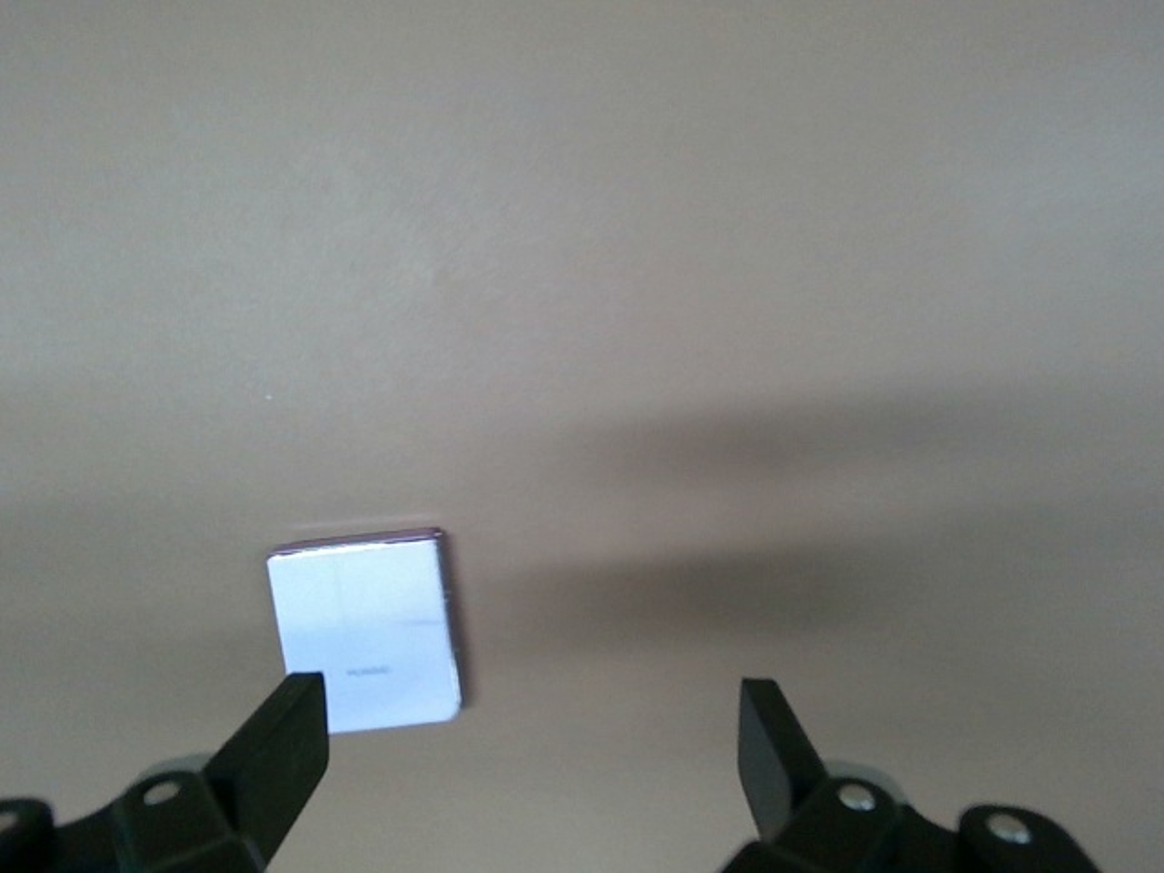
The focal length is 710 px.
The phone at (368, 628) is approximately 7.8 centimetres in width.
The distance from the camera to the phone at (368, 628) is 30.7 centimetres.
